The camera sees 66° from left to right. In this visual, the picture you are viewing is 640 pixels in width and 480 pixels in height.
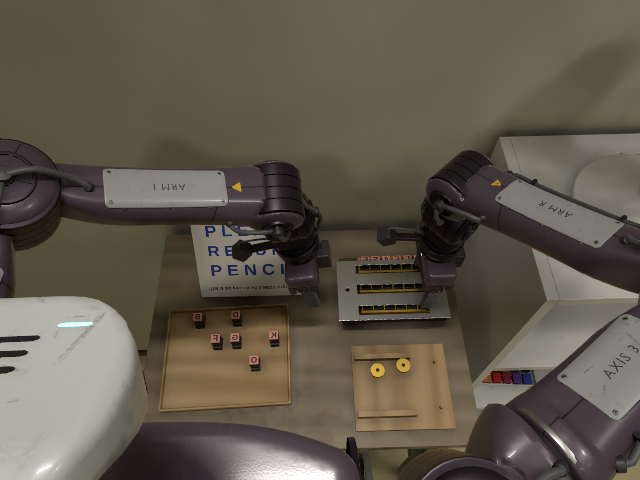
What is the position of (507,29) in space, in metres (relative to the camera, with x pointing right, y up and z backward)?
(0.254, 0.285, -0.670)

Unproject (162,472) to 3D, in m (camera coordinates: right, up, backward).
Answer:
(-0.102, -0.150, -0.319)

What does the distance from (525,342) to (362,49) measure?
2.118 feet

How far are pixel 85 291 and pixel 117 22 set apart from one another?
2.813 feet

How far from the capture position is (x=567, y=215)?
1.737 feet

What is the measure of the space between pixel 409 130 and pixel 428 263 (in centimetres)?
22.7

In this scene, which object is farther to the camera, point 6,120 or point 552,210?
point 6,120

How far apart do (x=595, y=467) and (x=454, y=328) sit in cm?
58.4

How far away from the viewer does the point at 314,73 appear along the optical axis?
2.375 ft

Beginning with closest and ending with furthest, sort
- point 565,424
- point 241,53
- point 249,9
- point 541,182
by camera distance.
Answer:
point 565,424 < point 249,9 < point 241,53 < point 541,182

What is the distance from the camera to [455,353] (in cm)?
91.0

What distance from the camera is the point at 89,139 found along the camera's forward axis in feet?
2.71

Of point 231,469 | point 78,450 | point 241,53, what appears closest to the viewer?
point 78,450

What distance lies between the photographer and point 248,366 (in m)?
0.90

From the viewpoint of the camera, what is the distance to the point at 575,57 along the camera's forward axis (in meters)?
0.71

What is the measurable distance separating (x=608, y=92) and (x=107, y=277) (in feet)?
3.73

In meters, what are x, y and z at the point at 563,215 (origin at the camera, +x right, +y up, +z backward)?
(0.261, 0.026, -0.531)

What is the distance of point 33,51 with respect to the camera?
0.68 meters

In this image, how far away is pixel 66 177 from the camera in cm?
48.3

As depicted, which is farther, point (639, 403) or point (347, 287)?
point (347, 287)

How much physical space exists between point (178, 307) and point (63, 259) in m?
0.39

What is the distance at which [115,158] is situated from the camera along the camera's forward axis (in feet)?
2.85

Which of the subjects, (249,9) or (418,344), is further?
(418,344)
